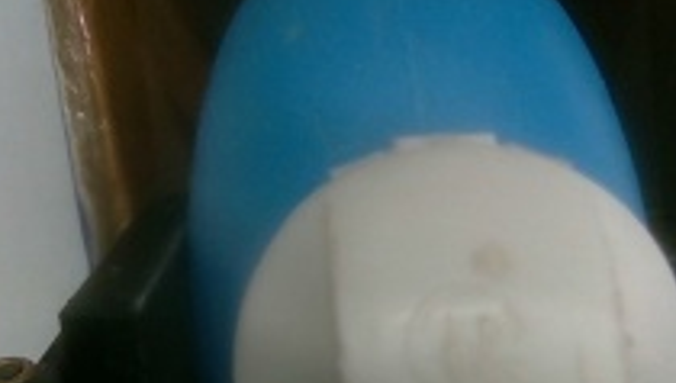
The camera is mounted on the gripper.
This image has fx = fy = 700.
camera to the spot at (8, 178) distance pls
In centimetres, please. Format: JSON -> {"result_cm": 26.5}
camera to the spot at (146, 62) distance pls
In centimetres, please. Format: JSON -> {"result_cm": 11.8}
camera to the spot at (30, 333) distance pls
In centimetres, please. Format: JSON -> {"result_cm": 26.5}
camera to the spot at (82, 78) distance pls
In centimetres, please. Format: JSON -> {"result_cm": 10.0}
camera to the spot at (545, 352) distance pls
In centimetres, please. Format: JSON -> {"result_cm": 5.4}
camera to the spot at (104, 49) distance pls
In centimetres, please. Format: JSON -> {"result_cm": 10.4}
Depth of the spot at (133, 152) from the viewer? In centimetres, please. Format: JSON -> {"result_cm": 9.1}
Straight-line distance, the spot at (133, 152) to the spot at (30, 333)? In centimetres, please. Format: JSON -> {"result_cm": 20.6}
